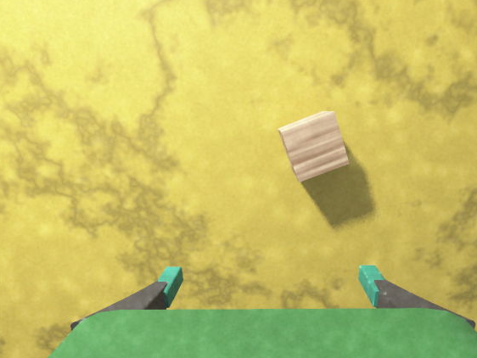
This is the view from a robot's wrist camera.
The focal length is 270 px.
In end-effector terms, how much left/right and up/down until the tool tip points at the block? 3.1 centimetres to the right; 5.6 centimetres up.
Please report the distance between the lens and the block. Roughly 19.2 centimetres.
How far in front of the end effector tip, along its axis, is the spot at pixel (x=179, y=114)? Roughly 10.9 centimetres.
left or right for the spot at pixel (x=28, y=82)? Left.
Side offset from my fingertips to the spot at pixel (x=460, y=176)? 17.0 centimetres to the right.
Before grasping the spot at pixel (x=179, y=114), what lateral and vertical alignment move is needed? 7.3 centimetres to the left; 7.7 centimetres up.
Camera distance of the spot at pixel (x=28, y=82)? Roughly 21.0 centimetres.
